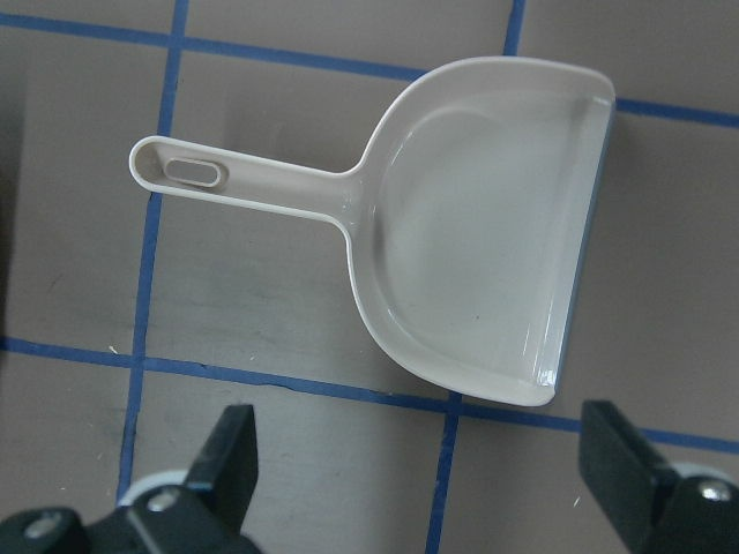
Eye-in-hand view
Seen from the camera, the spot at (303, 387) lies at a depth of 0.403 m.
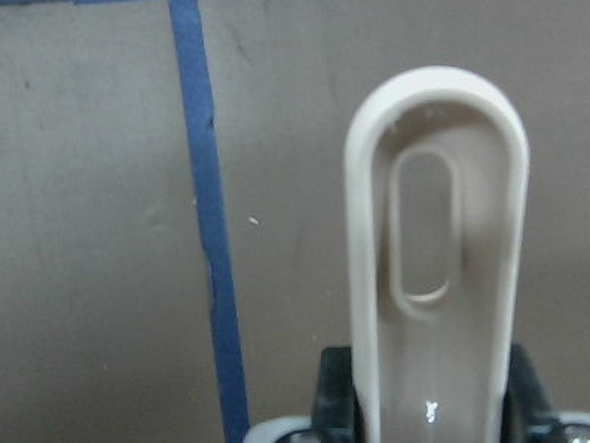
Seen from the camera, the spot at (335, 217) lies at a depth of 0.255 m.
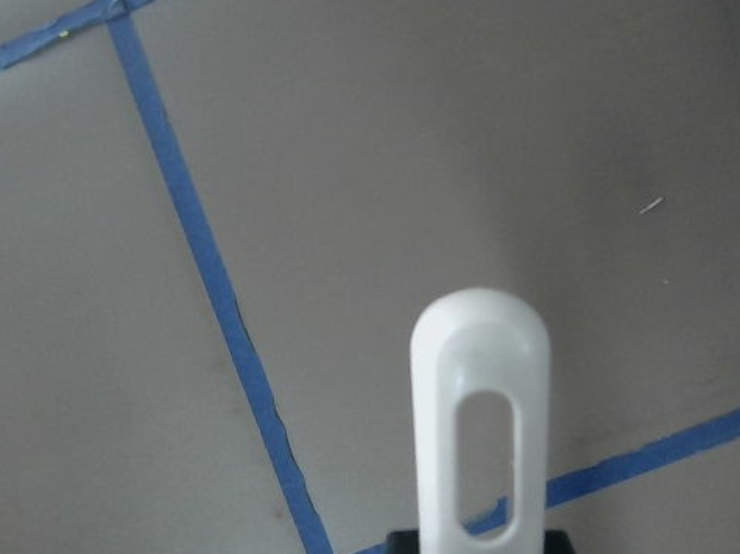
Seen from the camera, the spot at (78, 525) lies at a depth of 0.290 m.
